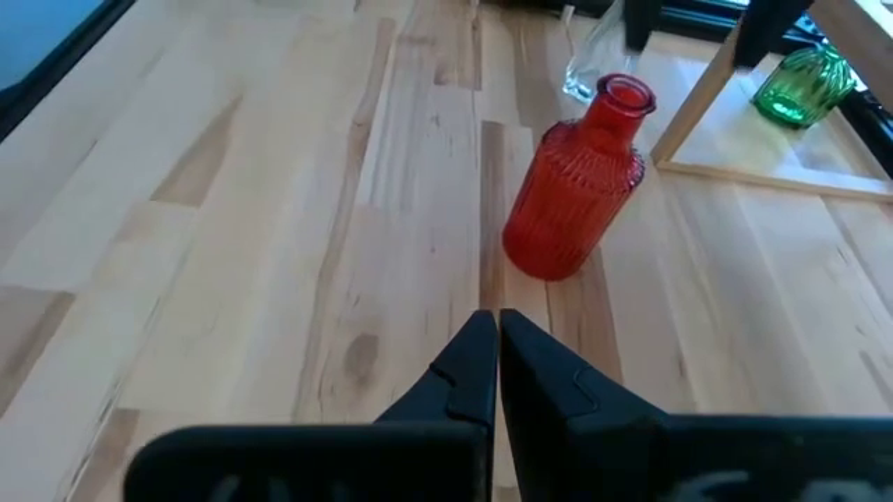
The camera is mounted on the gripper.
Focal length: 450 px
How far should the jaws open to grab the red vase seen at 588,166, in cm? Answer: About 5.6 cm
